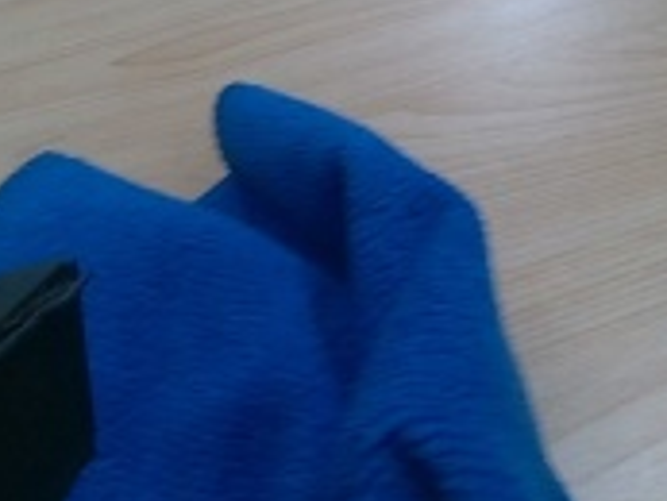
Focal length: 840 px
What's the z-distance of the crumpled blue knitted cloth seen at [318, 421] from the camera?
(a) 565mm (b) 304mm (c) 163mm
c
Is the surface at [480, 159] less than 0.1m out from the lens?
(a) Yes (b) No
b
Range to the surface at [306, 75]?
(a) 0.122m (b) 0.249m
b
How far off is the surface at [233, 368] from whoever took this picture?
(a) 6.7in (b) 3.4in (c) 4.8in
a
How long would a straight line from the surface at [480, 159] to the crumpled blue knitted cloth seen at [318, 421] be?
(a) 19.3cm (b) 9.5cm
b
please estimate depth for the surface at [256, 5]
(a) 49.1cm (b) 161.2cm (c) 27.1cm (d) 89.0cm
c
